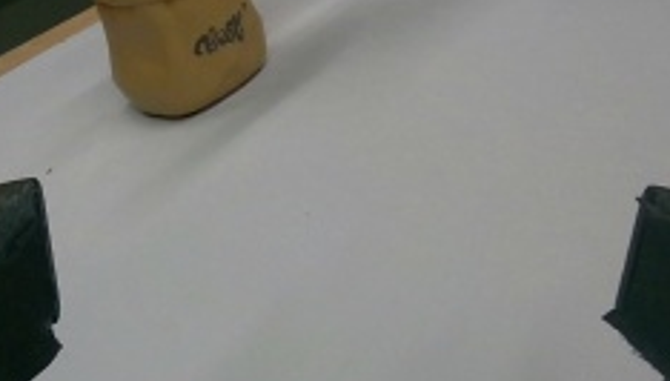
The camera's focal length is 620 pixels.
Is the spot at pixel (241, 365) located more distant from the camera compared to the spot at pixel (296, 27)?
nope

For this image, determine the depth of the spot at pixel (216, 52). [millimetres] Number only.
311

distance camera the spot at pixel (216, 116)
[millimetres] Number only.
317

